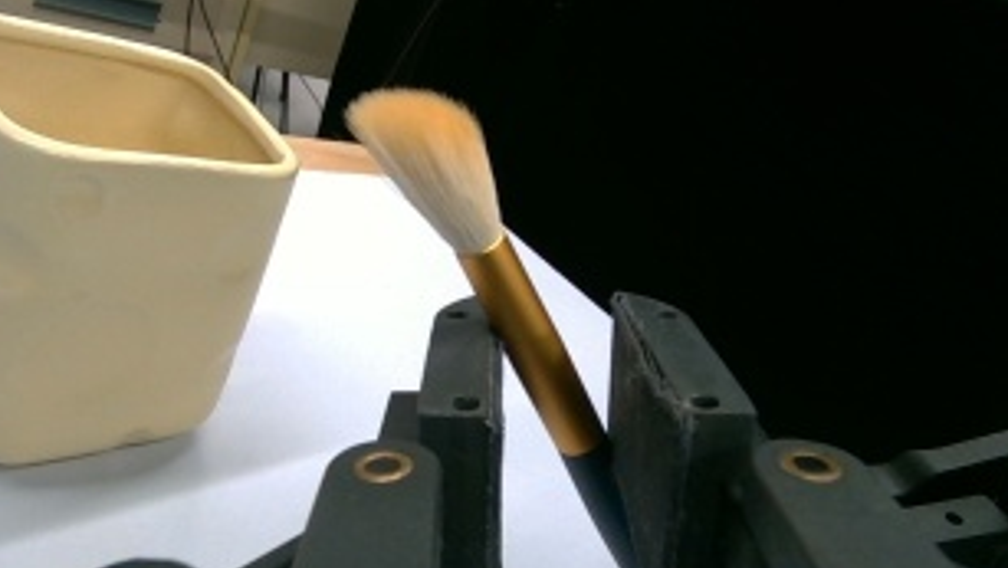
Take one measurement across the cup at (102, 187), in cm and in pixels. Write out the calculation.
True span ≈ 13.0 cm
Edges: (73, 455), (119, 40)
Apparent span = √((119 - 73)² + (455 - 40)²) = 418 px
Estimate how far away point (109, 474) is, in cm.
22.5
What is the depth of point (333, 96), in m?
1.43
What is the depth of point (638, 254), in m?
1.31
